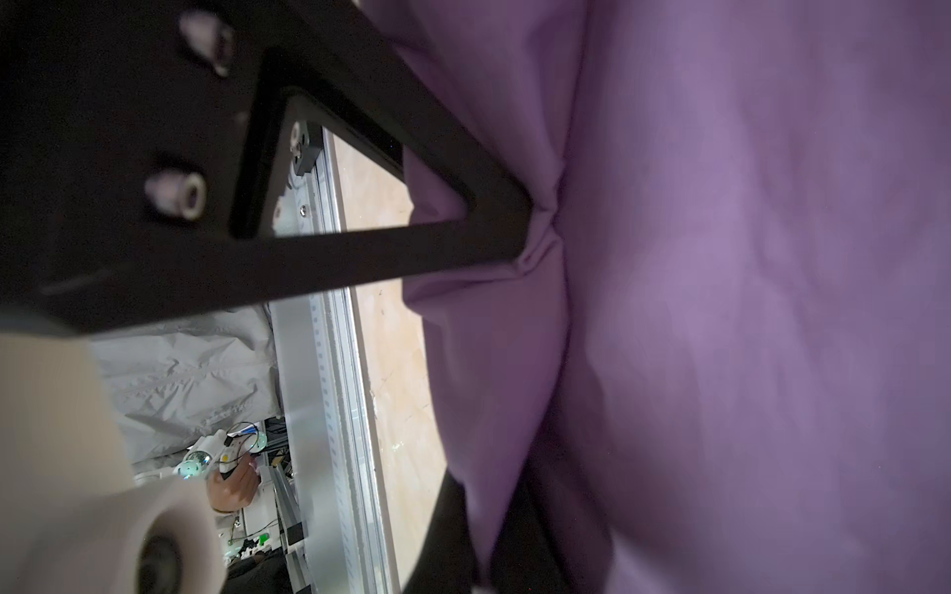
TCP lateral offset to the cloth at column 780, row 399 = 1.8 inches right
